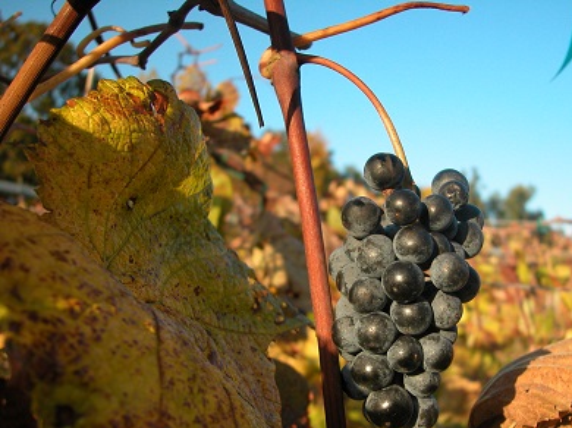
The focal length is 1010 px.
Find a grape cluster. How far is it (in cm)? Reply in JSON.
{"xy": [402, 292], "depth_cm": 28.1}
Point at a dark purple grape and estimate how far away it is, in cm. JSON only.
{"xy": [389, 408], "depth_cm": 28.4}
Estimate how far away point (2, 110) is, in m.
0.234
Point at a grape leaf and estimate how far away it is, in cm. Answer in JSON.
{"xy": [569, 408], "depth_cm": 29.2}
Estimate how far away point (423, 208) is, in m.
0.291
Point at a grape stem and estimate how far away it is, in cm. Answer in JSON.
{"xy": [368, 96], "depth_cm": 29.6}
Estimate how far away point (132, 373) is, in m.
0.217
